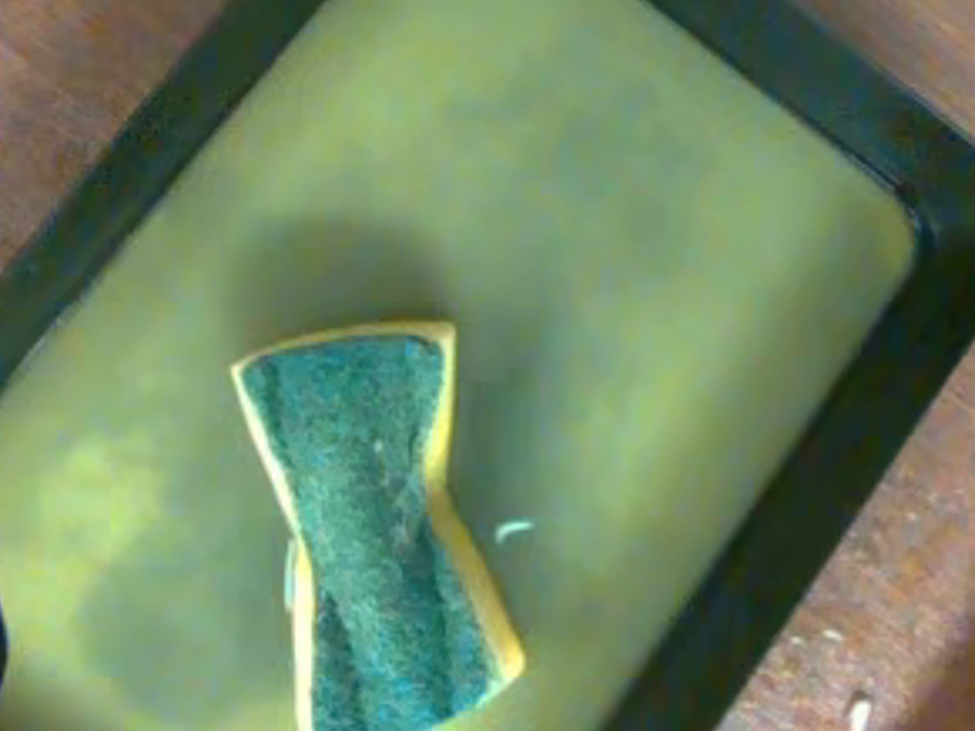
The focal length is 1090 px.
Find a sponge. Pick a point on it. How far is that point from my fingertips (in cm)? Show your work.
Where the fingertips would meet: pixel (533, 596), depth ≈ 9.5 cm
Sponge: pixel (410, 648), depth ≈ 24.8 cm
Ahead = object depth - fingertip depth = 24.8 - 9.5 = 15.3 cm
Right of the fingertips ≈ -3.0 cm
Down from the fingertips ≈ 6.6 cm
Straight-line distance = √(ahead² + right² + down²) = √(15.3² + (-3.0)² + 6.6²) = 16.9 cm
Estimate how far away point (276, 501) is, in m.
0.28
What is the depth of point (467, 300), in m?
0.29
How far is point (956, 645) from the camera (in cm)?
29.9
